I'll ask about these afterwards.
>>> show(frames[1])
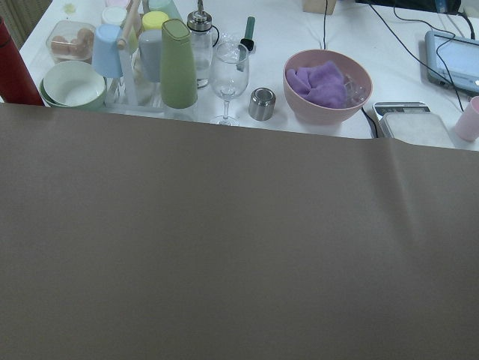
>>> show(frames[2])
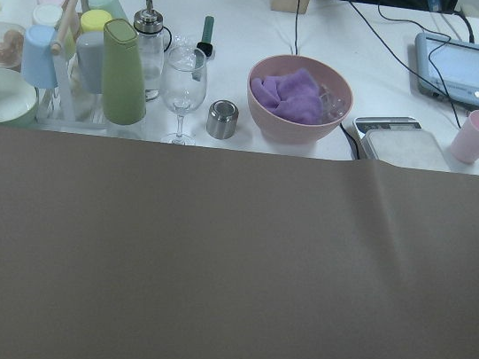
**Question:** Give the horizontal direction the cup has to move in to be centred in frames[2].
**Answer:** right

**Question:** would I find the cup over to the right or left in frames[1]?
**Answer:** left

